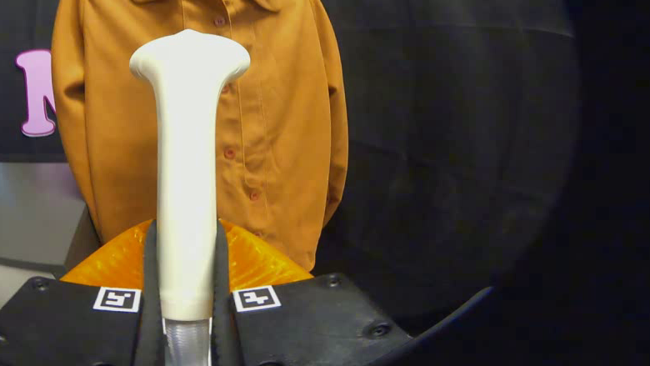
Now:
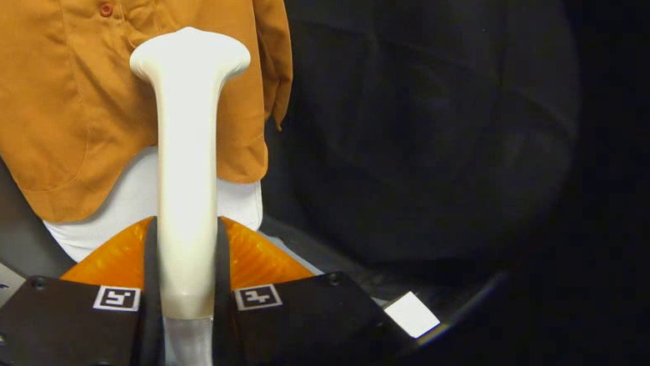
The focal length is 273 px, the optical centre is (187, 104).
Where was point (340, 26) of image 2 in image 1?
[377, 143]
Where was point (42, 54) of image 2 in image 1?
hidden
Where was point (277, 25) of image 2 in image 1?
[340, 163]
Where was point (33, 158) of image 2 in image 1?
hidden
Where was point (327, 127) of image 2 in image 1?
[353, 227]
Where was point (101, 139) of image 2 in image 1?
hidden
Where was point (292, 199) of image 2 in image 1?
hidden
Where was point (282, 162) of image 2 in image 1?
hidden
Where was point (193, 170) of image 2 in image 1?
moved
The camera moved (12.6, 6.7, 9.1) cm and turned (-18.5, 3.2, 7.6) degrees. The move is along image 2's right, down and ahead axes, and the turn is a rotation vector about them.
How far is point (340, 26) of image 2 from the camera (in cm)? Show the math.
Same point in image 1: (377, 143)
Lens distortion: too large to triangulate
Depth by eye ≈ 56.6 cm
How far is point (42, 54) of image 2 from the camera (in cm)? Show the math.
Same point in image 1: hidden, so can't triangulate
Depth by eye ≈ 26.4 cm
